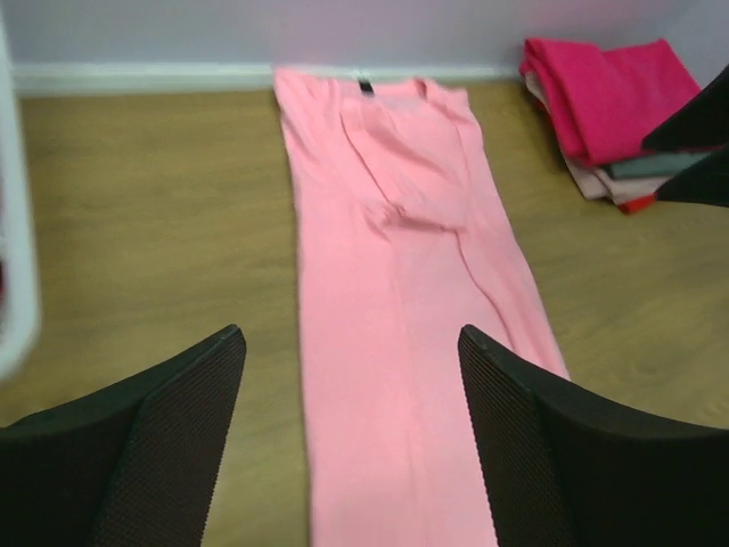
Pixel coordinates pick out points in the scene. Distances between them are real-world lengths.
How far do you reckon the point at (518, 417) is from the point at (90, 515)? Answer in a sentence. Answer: Taking depth into account, the point at (518, 417) and the point at (90, 515) are 7.7cm apart.
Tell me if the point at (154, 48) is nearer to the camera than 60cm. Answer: Yes.
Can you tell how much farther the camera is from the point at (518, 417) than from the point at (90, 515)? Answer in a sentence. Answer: Measured from the camera, the point at (518, 417) sits behind the point at (90, 515) by 2.2cm.
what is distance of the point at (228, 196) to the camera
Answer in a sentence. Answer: From the viewpoint of this photo, the point at (228, 196) is 44.3cm away.
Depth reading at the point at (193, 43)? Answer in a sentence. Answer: The camera is separated from the point at (193, 43) by 48.4cm.
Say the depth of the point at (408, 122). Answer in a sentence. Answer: The camera depth at the point at (408, 122) is 56.0cm.
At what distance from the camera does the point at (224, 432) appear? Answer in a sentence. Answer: The point at (224, 432) sits 12.9cm from the camera.
